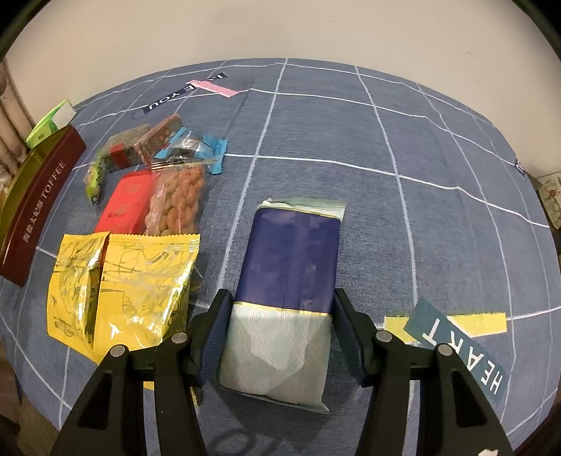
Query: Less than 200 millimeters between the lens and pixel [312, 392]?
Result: yes
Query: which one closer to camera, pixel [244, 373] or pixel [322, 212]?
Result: Pixel [244, 373] is nearer the lens.
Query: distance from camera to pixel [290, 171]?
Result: 176 millimeters, roughly.
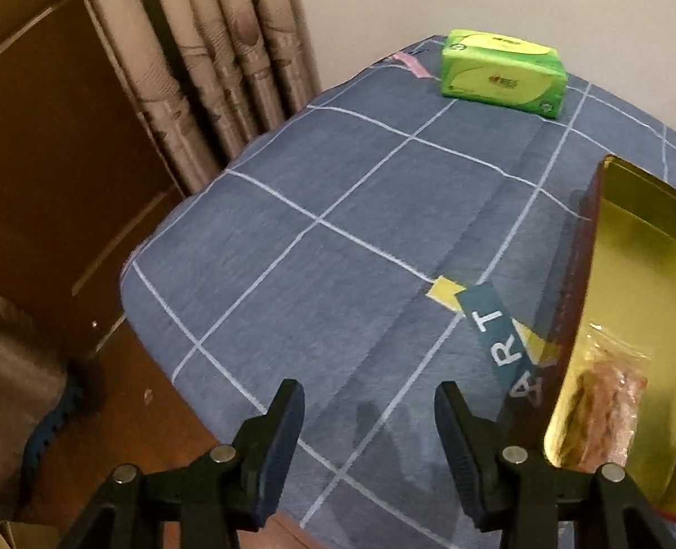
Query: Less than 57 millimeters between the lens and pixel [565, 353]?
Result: no
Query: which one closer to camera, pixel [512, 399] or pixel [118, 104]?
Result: Pixel [512, 399] is nearer the lens.
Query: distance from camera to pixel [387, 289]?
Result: 218 millimeters, roughly.
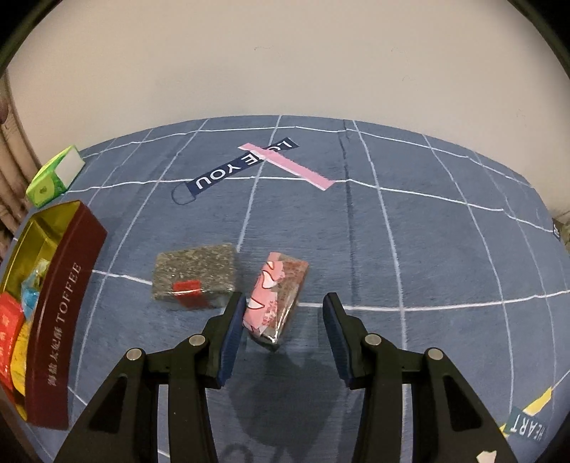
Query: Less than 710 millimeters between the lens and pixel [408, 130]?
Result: yes
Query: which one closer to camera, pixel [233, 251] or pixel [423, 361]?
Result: Pixel [423, 361] is nearer the lens.
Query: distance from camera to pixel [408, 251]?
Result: 164 millimeters, roughly.
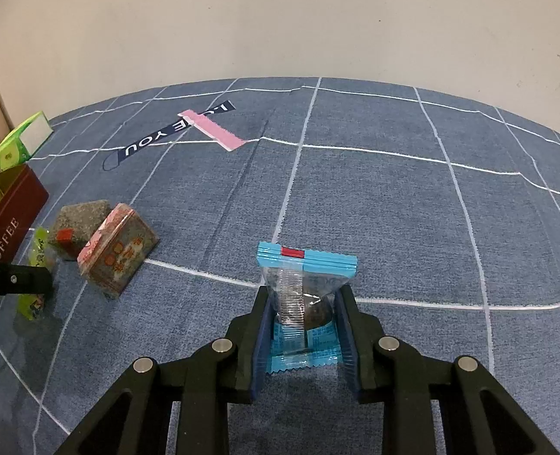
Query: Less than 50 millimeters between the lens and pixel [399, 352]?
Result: no
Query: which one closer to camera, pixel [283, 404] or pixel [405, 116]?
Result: Pixel [283, 404] is nearer the lens.
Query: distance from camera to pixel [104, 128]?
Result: 313 millimeters, roughly.
